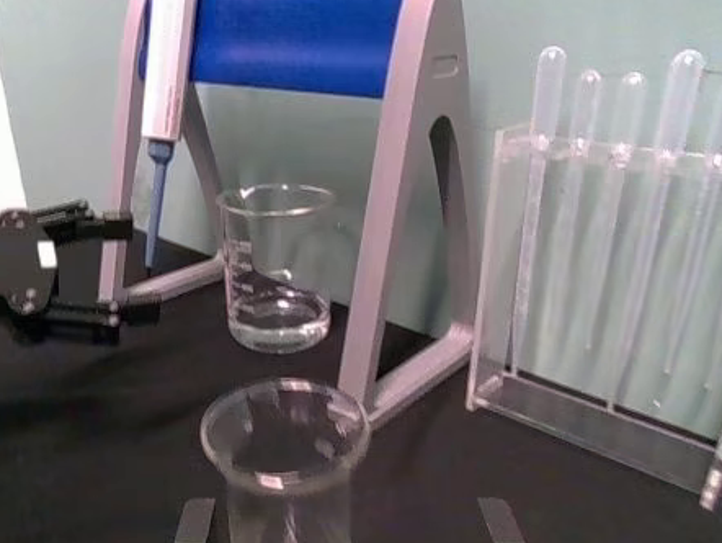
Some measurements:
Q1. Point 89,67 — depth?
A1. Its depth is about 78.2 cm.

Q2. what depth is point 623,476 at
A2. I'd say 37.8 cm.

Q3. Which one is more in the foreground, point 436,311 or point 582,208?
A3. Point 582,208 is in front.

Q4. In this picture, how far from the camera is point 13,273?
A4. It's about 32.6 cm away.

